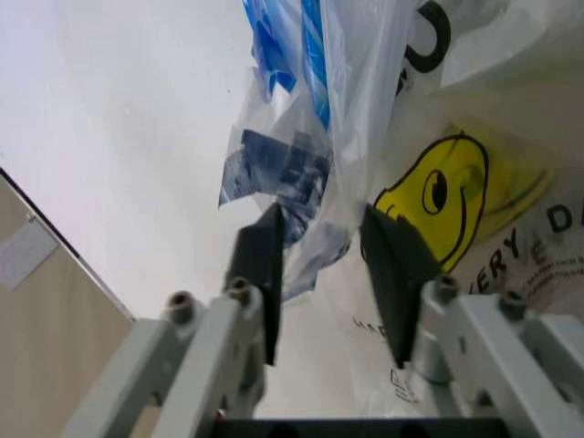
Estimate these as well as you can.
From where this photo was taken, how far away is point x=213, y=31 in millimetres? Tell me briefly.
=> It's roughly 281 mm from the lens.
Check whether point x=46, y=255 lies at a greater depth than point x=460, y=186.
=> yes
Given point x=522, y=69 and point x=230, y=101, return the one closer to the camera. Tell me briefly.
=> point x=522, y=69
